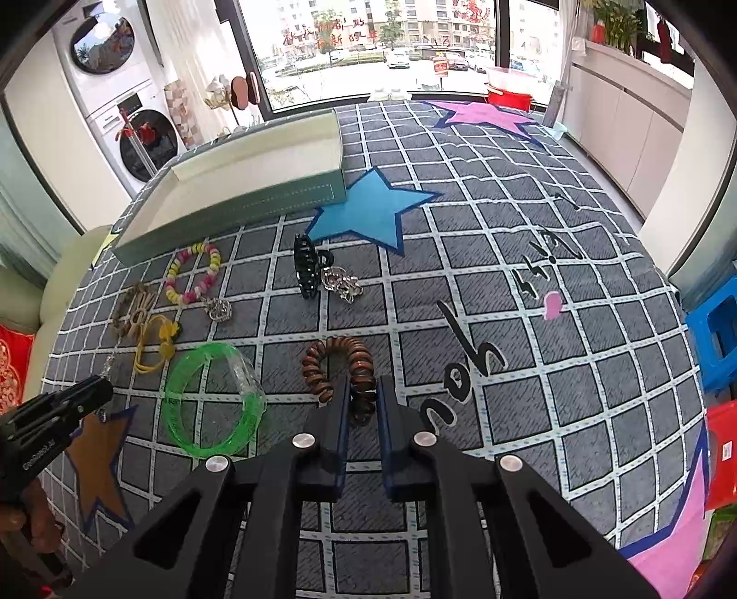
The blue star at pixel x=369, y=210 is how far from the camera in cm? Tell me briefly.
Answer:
Close to 23.2 cm.
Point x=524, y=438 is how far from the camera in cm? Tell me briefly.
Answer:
Close to 12.2 cm.
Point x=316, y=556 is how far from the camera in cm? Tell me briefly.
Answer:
Close to 10.4 cm.
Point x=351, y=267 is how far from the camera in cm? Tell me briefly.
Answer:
Close to 20.0 cm.
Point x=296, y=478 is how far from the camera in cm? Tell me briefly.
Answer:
Close to 6.1 cm.
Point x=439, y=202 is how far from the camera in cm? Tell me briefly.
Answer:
Close to 22.7 cm.
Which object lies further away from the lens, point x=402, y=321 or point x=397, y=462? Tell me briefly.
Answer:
Point x=402, y=321, it's more distant.
